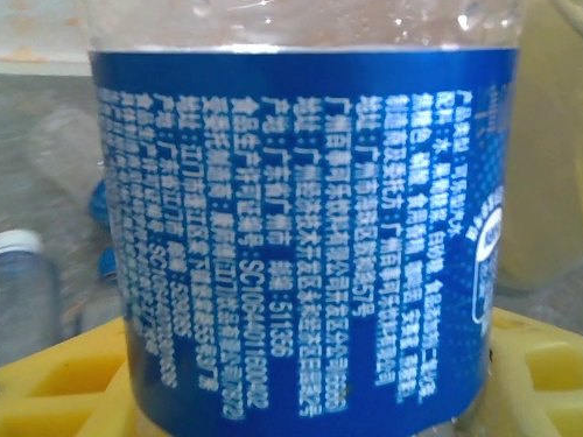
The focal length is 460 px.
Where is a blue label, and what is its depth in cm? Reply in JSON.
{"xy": [304, 201], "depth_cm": 4.7}
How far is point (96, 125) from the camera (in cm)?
39.0
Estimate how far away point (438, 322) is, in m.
0.052
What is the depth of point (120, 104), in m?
0.051
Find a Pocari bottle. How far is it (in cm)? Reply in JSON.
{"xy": [248, 209], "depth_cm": 4.7}
